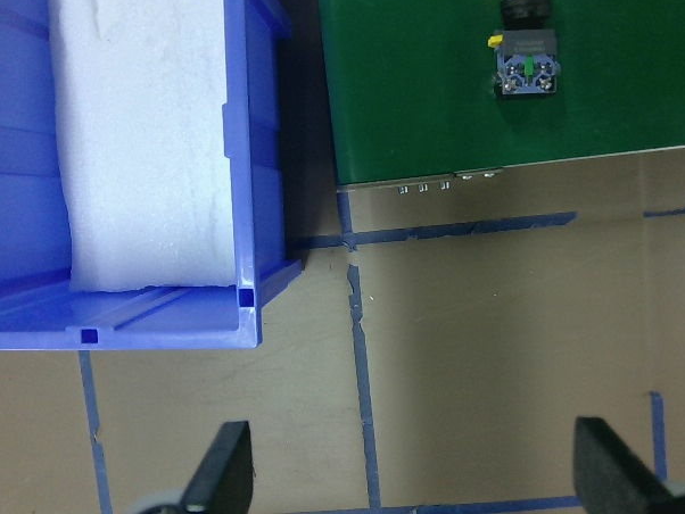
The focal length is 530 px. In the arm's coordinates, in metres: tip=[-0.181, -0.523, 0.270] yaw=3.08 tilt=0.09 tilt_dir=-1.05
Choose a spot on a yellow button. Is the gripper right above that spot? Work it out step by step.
Yellow button: pixel (526, 64)
Going straight down, the gripper lands at: (401, 298)
Offset right in the image ~ 0.081 m
Offset up in the image ~ 0.162 m
Image right, in the arm's axes = (cos(yaw), sin(yaw)) = (cos(3.08), sin(3.08)) = (-0.998, 0.062)
Image up, in the arm's axes = (-sin(yaw), cos(yaw)) = (-0.062, -0.998)
Move = offset right * image right + offset up * image up = 0.081 * (-0.998, 0.062) + 0.162 * (-0.062, -0.998) = (-0.091, -0.157) m
Target = tip + move = (-0.181, -0.523) + (-0.091, -0.157) = (-0.272, -0.680) m
Distance to move = sqrt((-0.091)**2 + (-0.157)**2) = 0.181 m
Lined up (within 0.02 m)? 0.181 >= 0.02, so no
